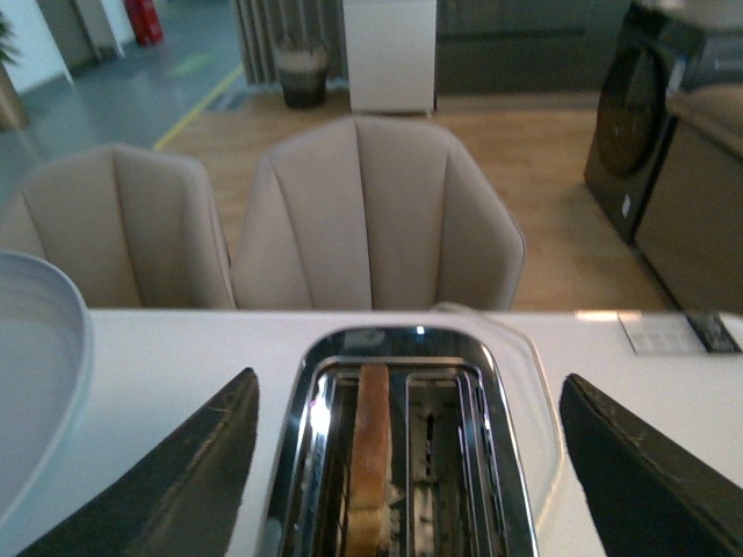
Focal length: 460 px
What's the distance from my viewpoint to the white toaster? 34.6 cm
Guess how far the bread is from the lens. 25.5 cm
how much to nudge the hand left or right for the bread 0.8 cm to the left
What lateral correction lines the TCP up with the white toaster? 7.2 cm to the right
In the tool frame, what's the up-or-down component of the offset to the bread from the tool axis? 14.2 cm down
